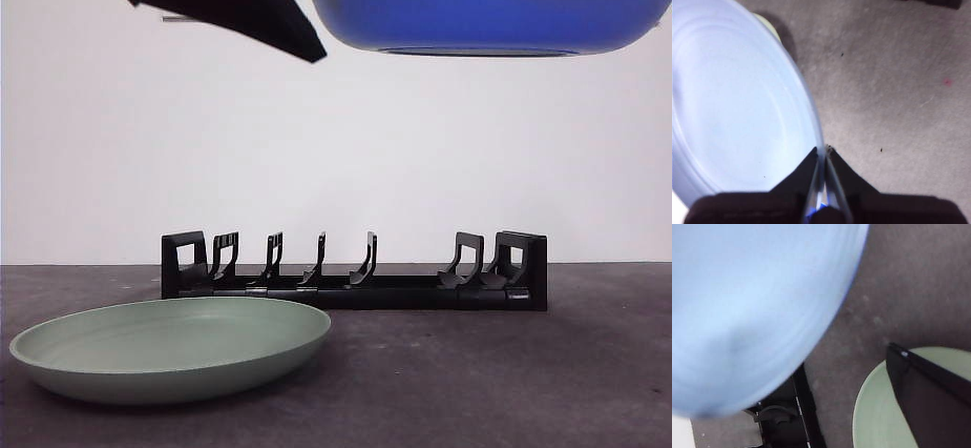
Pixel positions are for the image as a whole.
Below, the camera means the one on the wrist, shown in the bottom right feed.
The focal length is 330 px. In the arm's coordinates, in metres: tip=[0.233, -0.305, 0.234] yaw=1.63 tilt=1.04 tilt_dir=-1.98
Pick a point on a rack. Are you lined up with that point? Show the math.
Rack: at (780, 435)
Where the gripper would land if lowered straight down: (803, 353)
Error right in the picture ≈ -0.279 m
Error up in the picture ≈ -0.161 m
Picture right, in the arm's axes = (cos(yaw), sin(yaw)) = (cos(1.63), sin(1.63)) = (-0.059, 0.998)
Picture up, in the arm's axes = (-sin(yaw), cos(yaw)) = (-0.998, -0.059)
Move = error right × picture right + error up × picture up = -0.279 × (-0.059, 0.998) + (-0.161) × (-0.998, -0.059) = (0.177, -0.269) m
Goal = tip + move = (0.233, -0.305) + (0.177, -0.269) = (0.410, -0.574) m
Distance to move = √(0.177² + (-0.269)²) = 0.322 m
Lined up (within 0.02 m)? 0.322 ≥ 0.02, so no
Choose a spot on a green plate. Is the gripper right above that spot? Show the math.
Green plate: at (876, 428)
Where the gripper would land if lowered straight down: (803, 353)
Error right in the picture ≈ -0.127 m (measured parallel to the ground, though from here the point appears right of the landing spot)
Error up in the picture ≈ -0.109 m
Picture right, in the arm's axes = (cos(yaw), sin(yaw)) = (cos(1.63), sin(1.63)) = (-0.059, 0.998)
Picture up, in the arm's axes = (-sin(yaw), cos(yaw)) = (-0.998, -0.059)
Move = error right × picture right + error up × picture up = -0.127 × (-0.059, 0.998) + (-0.109) × (-0.998, -0.059) = (0.116, -0.120) m
Goal = tip + move = (0.233, -0.305) + (0.116, -0.120) = (0.349, -0.425) m
Distance to move = √(0.116² + (-0.120)²) = 0.167 m
Lined up (within 0.02 m)? 0.167 ≥ 0.02, so no
